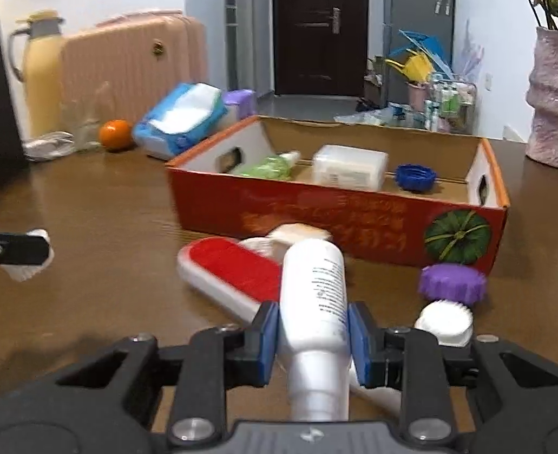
What is the distance between the camera and the spot at pixel (282, 34)?
=> Somewhere near 457 centimetres.
Given the spot at pixel (221, 45) and the spot at pixel (346, 18), return the one farther from the camera.
=> My answer is the spot at pixel (346, 18).
The spot at pixel (306, 332) is less than 9 centimetres from camera, true? Answer yes or no.
=> No
